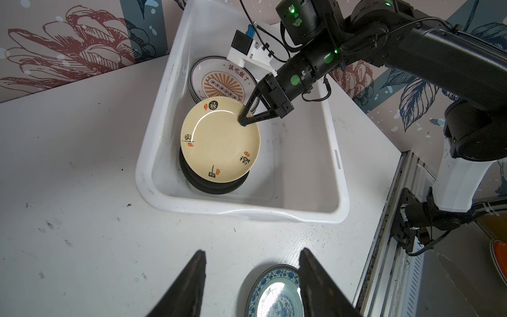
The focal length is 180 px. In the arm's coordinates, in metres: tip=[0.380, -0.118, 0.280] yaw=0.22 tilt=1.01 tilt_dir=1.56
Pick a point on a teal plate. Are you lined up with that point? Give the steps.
Teal plate: at (275, 294)
Going straight down, the gripper lands at: (199, 259)
Error right in the image ~ 0.148 m
Error up in the image ~ -0.055 m
Image right, in the arm's axes = (cos(yaw), sin(yaw)) = (cos(0.22), sin(0.22)) = (0.976, 0.218)
Image up, in the arm's axes = (-sin(yaw), cos(yaw)) = (-0.218, 0.976)
Move = error right * image right + error up * image up = 0.148 * (0.976, 0.218) + (-0.055) * (-0.218, 0.976) = (0.156, -0.021) m
Target = tip + move = (0.380, -0.118) + (0.156, -0.021) = (0.536, -0.139) m
Distance to move = sqrt(0.156**2 + (-0.021)**2) = 0.157 m
Lined up (within 0.02 m)? 0.157 >= 0.02, so no
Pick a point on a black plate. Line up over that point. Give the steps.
Black plate: at (217, 188)
Going straight down, the gripper lands at: (199, 259)
Error right in the image ~ 0.017 m
Error up in the image ~ 0.113 m
Image right, in the arm's axes = (cos(yaw), sin(yaw)) = (cos(0.22), sin(0.22)) = (0.976, 0.218)
Image up, in the arm's axes = (-sin(yaw), cos(yaw)) = (-0.218, 0.976)
Move = error right * image right + error up * image up = 0.017 * (0.976, 0.218) + 0.113 * (-0.218, 0.976) = (-0.008, 0.114) m
Target = tip + move = (0.380, -0.118) + (-0.008, 0.114) = (0.372, -0.004) m
Distance to move = sqrt((-0.008)**2 + 0.114**2) = 0.114 m
Lined up before moving (within 0.02 m)? 0.114 >= 0.02, so no
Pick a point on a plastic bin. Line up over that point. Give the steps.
Plastic bin: at (294, 187)
Going straight down, the gripper lands at: (199, 259)
Error right in the image ~ 0.189 m
Error up in the image ~ 0.132 m
Image right, in the arm's axes = (cos(yaw), sin(yaw)) = (cos(0.22), sin(0.22)) = (0.976, 0.218)
Image up, in the arm's axes = (-sin(yaw), cos(yaw)) = (-0.218, 0.976)
Move = error right * image right + error up * image up = 0.189 * (0.976, 0.218) + 0.132 * (-0.218, 0.976) = (0.156, 0.170) m
Target = tip + move = (0.380, -0.118) + (0.156, 0.170) = (0.536, 0.052) m
Distance to move = sqrt(0.156**2 + 0.170**2) = 0.231 m
Lined up before moving (within 0.02 m)? 0.231 >= 0.02, so no
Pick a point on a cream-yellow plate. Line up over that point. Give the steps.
Cream-yellow plate: at (220, 145)
Going straight down, the gripper lands at: (199, 259)
Error right in the image ~ 0.012 m
Error up in the image ~ 0.185 m
Image right, in the arm's axes = (cos(yaw), sin(yaw)) = (cos(0.22), sin(0.22)) = (0.976, 0.218)
Image up, in the arm's axes = (-sin(yaw), cos(yaw)) = (-0.218, 0.976)
Move = error right * image right + error up * image up = 0.012 * (0.976, 0.218) + 0.185 * (-0.218, 0.976) = (-0.029, 0.183) m
Target = tip + move = (0.380, -0.118) + (-0.029, 0.183) = (0.351, 0.065) m
Distance to move = sqrt((-0.029)**2 + 0.183**2) = 0.185 m
Lined up before moving (within 0.02 m)? 0.185 >= 0.02, so no
